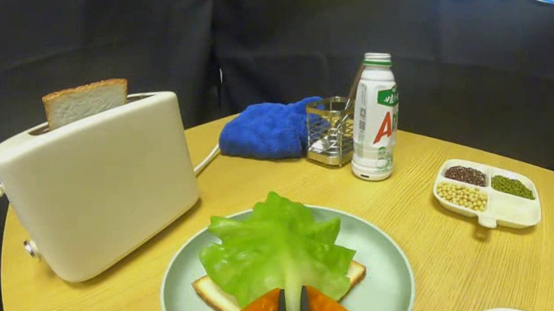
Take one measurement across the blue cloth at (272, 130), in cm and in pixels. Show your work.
Real span ≈ 15.9 cm
Opposite edges: (219, 137), (305, 127)
Apparent span = √((305 - 219)² + (137 - 127)²) = 87 px
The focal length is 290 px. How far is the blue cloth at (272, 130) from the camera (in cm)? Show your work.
Depth = focal length · real span / apparent span = 290 · 15.9 / 87 = 53.0 cm
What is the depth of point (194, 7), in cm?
89.1
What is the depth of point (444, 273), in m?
0.236
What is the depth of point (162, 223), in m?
0.313
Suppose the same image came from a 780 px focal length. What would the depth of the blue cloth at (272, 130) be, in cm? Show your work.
Depth = focal length · real span / apparent span = 780 · 15.9 / 87 = 142.6 cm
